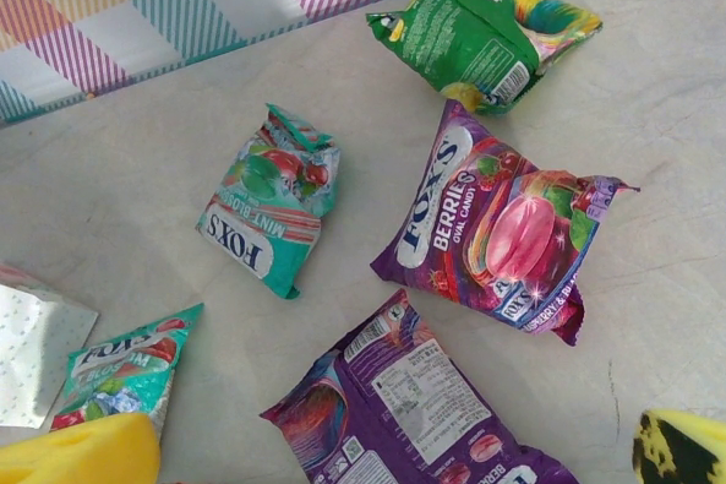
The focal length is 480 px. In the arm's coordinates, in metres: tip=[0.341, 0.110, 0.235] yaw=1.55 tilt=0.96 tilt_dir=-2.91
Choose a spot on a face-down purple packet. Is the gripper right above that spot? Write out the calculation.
Face-down purple packet: pixel (416, 436)
Spot straight below the gripper: (516, 470)
Offset right in the image ≈ -0.053 m
Offset up in the image ≈ 0.019 m
Image right, in the arm's axes = (cos(yaw), sin(yaw)) = (cos(1.55), sin(1.55)) = (0.021, 1.000)
Image up, in the arm's axes = (-sin(yaw), cos(yaw)) = (-1.000, 0.021)
Move = offset right × image right + offset up × image up = -0.053 × (0.021, 1.000) + 0.019 × (-1.000, 0.021) = (-0.020, -0.053) m
New position = tip + move = (0.341, 0.110) + (-0.020, -0.053) = (0.321, 0.057) m
Distance to move = √((-0.020)² + (-0.053)²) = 0.057 m
Lined up (within 0.02 m)? 0.057 ≥ 0.02, so no
